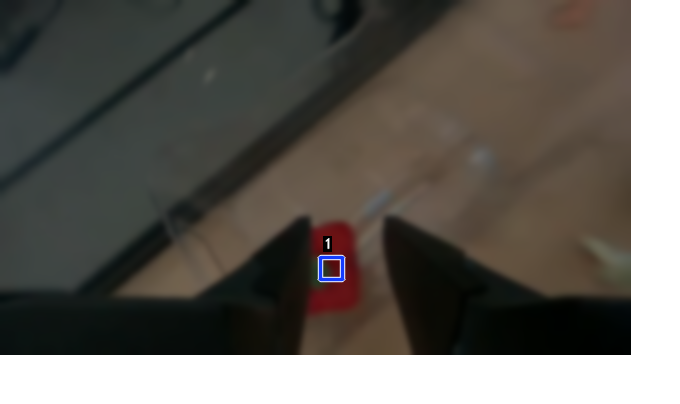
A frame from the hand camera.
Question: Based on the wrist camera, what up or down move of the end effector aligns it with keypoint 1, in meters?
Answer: 0.075m down.

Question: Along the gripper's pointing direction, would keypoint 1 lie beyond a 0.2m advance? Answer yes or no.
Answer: No.

